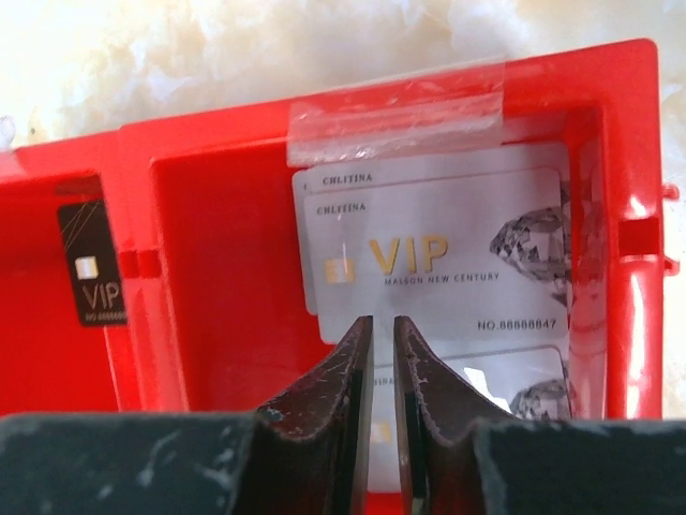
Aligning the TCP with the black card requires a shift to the left.
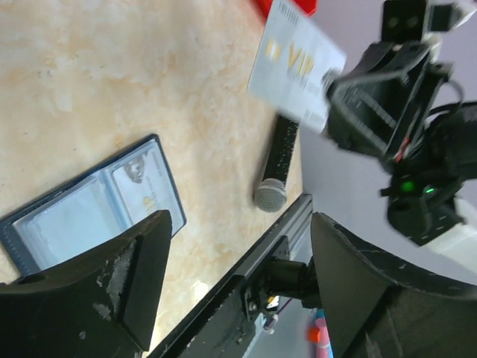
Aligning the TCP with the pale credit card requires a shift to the right.
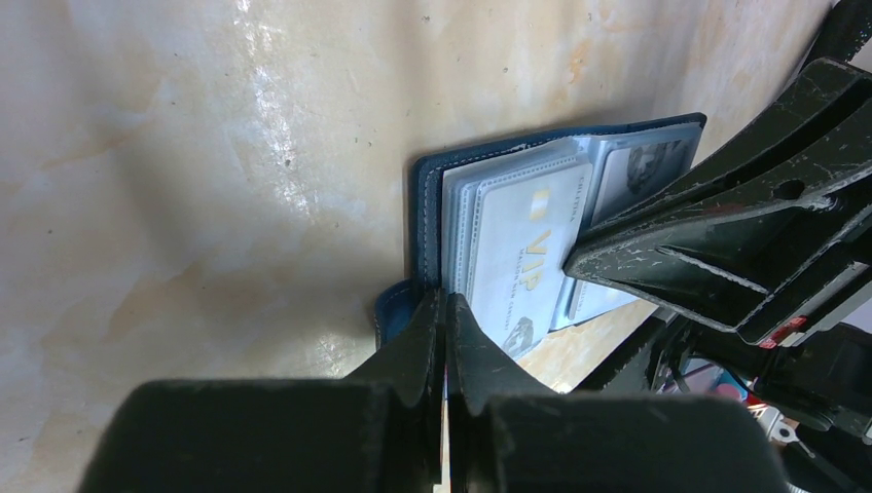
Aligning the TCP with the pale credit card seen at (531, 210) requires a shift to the right.
